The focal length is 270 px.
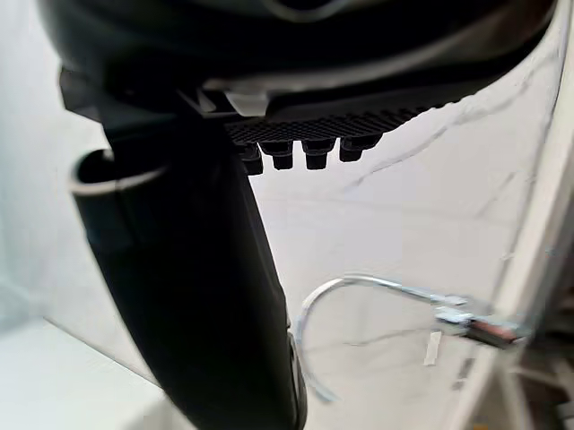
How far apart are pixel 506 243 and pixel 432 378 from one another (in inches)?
12.26

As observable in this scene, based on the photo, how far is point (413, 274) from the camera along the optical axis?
1.763 feet

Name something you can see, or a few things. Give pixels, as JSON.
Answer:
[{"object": "curved tap", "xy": [360, 280]}]

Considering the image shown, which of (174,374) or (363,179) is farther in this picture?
(363,179)

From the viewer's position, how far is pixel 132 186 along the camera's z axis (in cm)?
4.6

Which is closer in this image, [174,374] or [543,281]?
[174,374]

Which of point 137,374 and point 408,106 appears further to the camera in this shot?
point 137,374

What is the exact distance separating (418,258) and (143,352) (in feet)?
1.803

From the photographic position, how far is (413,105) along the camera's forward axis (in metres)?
0.062

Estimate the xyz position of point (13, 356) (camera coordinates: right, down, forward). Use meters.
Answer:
(-1.018, 0.498, 0.948)

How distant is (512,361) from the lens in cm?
35.8

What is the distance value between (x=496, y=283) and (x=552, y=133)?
0.850 ft

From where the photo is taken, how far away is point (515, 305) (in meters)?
0.406

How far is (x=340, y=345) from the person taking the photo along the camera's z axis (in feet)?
2.070

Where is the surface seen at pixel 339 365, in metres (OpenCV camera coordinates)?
(0.112, 0.346, 0.641)

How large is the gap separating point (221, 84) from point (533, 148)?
0.555 meters

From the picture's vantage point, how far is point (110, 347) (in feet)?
3.126

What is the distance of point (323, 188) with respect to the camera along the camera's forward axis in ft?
1.926
